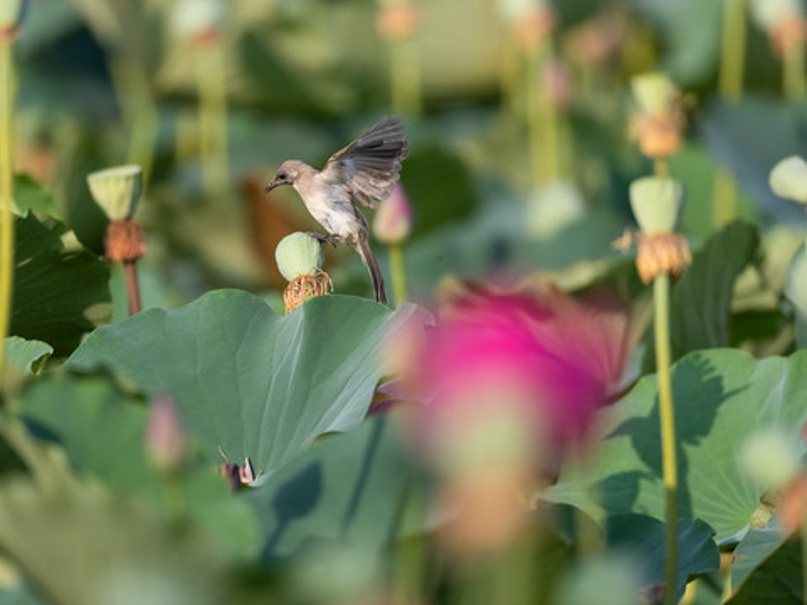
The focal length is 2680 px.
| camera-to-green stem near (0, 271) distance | 8.8 feet |
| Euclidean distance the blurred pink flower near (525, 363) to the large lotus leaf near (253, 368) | 3.5 feet |
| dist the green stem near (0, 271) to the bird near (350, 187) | 2.9 feet |
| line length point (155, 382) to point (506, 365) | 3.5 feet |
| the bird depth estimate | 11.4 feet |
